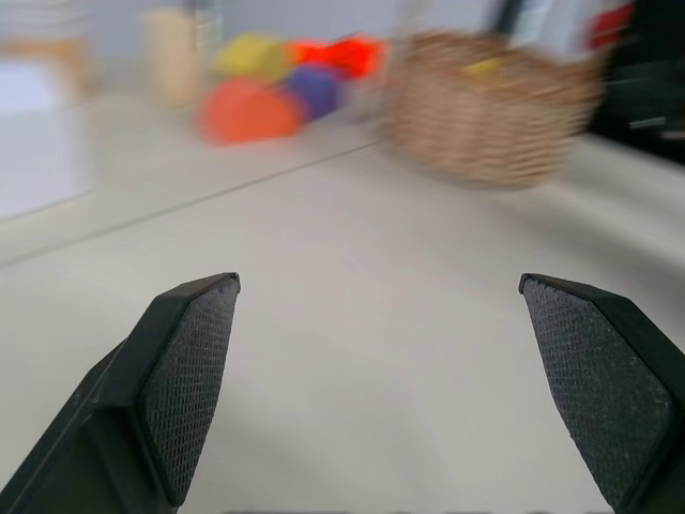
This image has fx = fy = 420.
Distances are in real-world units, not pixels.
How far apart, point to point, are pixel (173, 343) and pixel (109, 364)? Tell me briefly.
Estimated: 0.4in.
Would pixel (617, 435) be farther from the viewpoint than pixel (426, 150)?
no
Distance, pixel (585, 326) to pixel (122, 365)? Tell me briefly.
It's about 3.1in.
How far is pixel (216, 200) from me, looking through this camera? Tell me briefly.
About 12.0in from the camera.
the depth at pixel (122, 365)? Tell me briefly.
I'd estimate 2.4in.
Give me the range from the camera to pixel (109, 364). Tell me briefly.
Looks like 2.5in.
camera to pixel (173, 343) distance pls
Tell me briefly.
2.6in, roughly.
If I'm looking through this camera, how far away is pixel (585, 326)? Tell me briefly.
3.0in.
